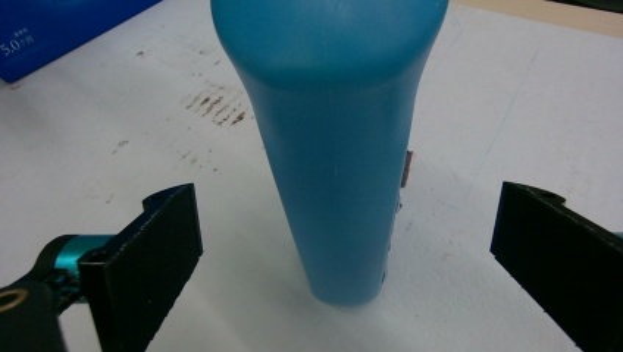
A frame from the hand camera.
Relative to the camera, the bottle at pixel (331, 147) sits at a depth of 73 millimetres.
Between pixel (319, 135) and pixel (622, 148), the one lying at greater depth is pixel (622, 148).
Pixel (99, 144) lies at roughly 278 millimetres from the camera.
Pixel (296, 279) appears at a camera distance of 188 millimetres.
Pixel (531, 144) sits 230 millimetres from the camera.
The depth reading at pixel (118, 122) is 293 millimetres.
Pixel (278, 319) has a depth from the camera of 176 millimetres.
